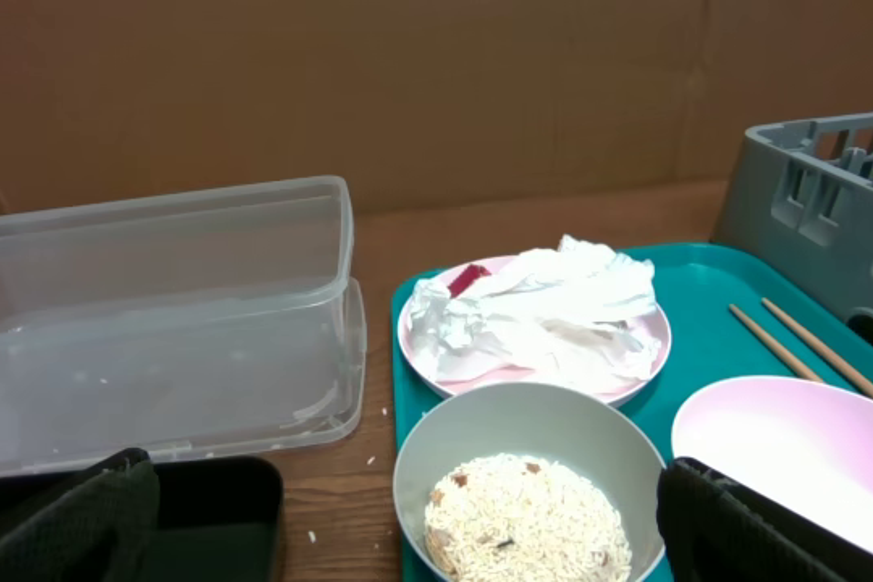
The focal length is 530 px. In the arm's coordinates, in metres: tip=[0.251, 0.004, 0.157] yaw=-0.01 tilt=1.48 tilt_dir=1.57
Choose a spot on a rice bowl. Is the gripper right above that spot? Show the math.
Rice bowl: pixel (531, 417)
Going straight down, the gripper lands: below the picture
Gap right in the picture ≈ 0.054 m
Gap up in the picture ≈ 0.137 m
Picture right, in the arm's axes = (cos(yaw), sin(yaw)) = (cos(-0.01), sin(-0.01)) = (1.000, -0.010)
Picture up, in the arm's axes = (-sin(yaw), cos(yaw)) = (0.010, 1.000)
Move = gap right · picture right + gap up · picture up = 0.054 · (1.000, -0.010) + 0.137 · (0.010, 1.000) = (0.055, 0.136) m
Goal = tip + move = (0.251, 0.004) + (0.055, 0.136) = (0.306, 0.140) m
Distance to move = √(0.055² + 0.136²) = 0.147 m
Lined up (within 0.02 m)? 0.147 ≥ 0.02, so no
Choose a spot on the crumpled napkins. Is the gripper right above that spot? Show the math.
Crumpled napkins: pixel (545, 307)
Going straight down, the gripper lands: below the picture
Gap right in the picture ≈ 0.084 m
Gap up in the picture ≈ 0.242 m
Picture right, in the arm's axes = (cos(yaw), sin(yaw)) = (cos(-0.01), sin(-0.01)) = (1.000, -0.010)
Picture up, in the arm's axes = (-sin(yaw), cos(yaw)) = (0.010, 1.000)
Move = gap right · picture right + gap up · picture up = 0.084 · (1.000, -0.010) + 0.242 · (0.010, 1.000) = (0.086, 0.241) m
Goal = tip + move = (0.251, 0.004) + (0.086, 0.241) = (0.337, 0.245) m
Distance to move = √(0.086² + 0.241²) = 0.256 m
Lined up (within 0.02 m)? 0.256 ≥ 0.02, so no
